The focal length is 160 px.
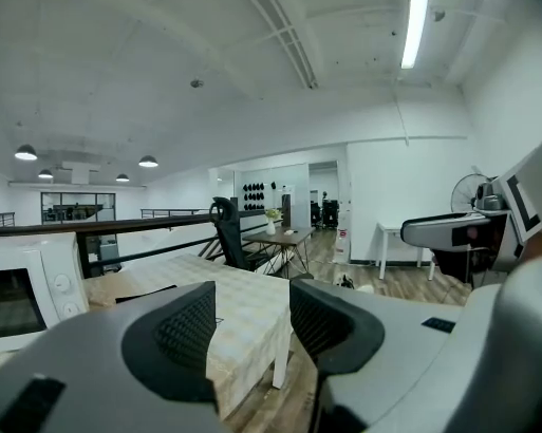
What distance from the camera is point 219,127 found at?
139.10 inches

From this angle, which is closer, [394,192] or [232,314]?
[232,314]

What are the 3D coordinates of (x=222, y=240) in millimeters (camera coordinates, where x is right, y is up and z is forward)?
(-350, -177, 1118)

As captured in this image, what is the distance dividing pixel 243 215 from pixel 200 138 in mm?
3331

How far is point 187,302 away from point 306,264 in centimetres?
278.2

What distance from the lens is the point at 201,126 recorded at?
3722mm

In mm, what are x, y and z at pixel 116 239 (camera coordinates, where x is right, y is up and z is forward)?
(-6389, -1092, 4902)

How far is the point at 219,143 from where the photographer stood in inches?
141.19

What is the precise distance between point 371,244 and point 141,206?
7915 mm

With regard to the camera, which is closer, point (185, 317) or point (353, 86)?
point (185, 317)

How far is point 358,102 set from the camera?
2321 millimetres

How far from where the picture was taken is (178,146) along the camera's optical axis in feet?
13.67

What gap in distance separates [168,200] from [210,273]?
5.54 metres

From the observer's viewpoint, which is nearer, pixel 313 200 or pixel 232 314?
pixel 232 314

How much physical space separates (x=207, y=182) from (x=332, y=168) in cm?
383.7

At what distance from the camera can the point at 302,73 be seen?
2197 mm

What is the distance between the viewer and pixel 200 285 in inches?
3.29

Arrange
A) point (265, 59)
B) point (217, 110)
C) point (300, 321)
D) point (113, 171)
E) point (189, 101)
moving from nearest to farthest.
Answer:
point (300, 321)
point (265, 59)
point (189, 101)
point (217, 110)
point (113, 171)

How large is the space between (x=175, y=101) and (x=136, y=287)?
381.4 centimetres

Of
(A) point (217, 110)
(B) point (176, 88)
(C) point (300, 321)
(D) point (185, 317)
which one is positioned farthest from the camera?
(A) point (217, 110)

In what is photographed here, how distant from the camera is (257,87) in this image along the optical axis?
273.3cm

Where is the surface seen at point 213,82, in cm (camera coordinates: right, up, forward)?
(-105.2, 259.5, 235.7)

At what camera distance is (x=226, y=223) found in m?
0.82
